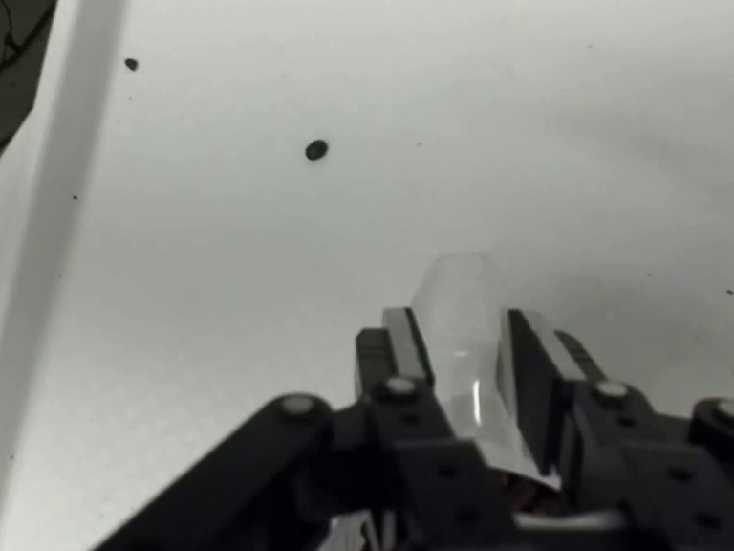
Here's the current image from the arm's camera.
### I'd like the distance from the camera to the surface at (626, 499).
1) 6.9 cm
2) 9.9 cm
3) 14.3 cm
2

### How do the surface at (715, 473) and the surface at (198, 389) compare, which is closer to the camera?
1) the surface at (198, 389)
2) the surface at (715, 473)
2

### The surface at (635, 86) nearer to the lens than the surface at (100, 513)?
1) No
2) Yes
2

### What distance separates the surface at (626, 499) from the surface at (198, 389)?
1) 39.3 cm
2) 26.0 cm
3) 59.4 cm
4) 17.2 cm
2

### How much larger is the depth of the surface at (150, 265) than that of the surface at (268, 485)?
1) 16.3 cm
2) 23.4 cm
2

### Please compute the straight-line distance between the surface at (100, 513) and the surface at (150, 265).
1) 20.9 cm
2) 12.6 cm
2

